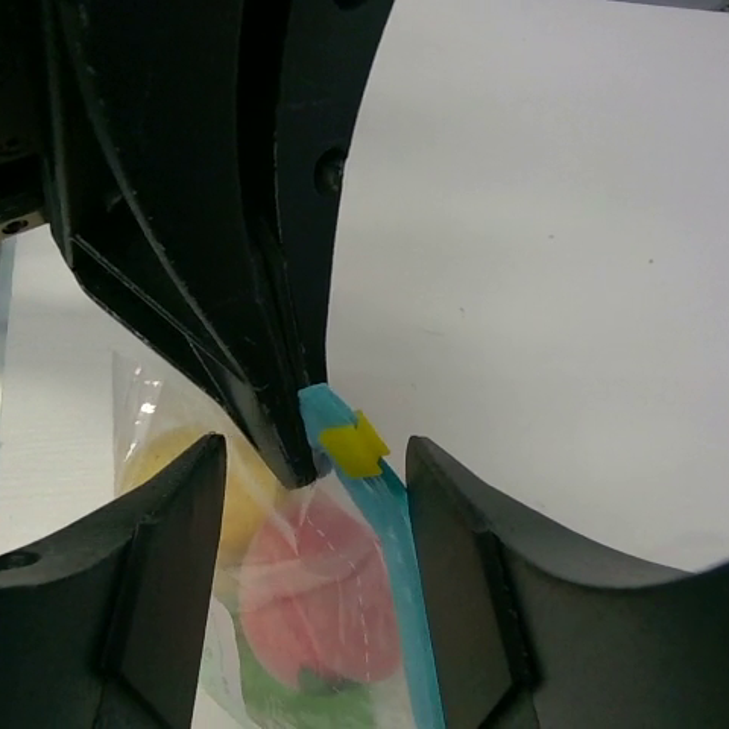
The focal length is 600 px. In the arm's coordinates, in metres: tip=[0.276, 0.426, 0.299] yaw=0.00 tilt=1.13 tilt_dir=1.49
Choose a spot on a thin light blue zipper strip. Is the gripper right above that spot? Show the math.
Thin light blue zipper strip: pixel (380, 497)
Spot straight below the gripper: (313, 448)
Gap right in the picture ≈ 0.015 m
Gap up in the picture ≈ -0.012 m
Picture right, in the arm's axes = (cos(yaw), sin(yaw)) = (cos(0.00), sin(0.00)) = (1.000, 0.000)
Picture up, in the arm's axes = (-sin(yaw), cos(yaw)) = (0.000, 1.000)
Move = gap right × picture right + gap up × picture up = 0.015 × (1.000, 0.000) + (-0.012) × (0.000, 1.000) = (0.015, -0.012) m
Target = tip + move = (0.276, 0.426) + (0.015, -0.012) = (0.291, 0.414) m
Distance to move = √(0.015² + (-0.012)²) = 0.019 m
Lined up (within 0.02 m)? 0.019 < 0.02, so yes
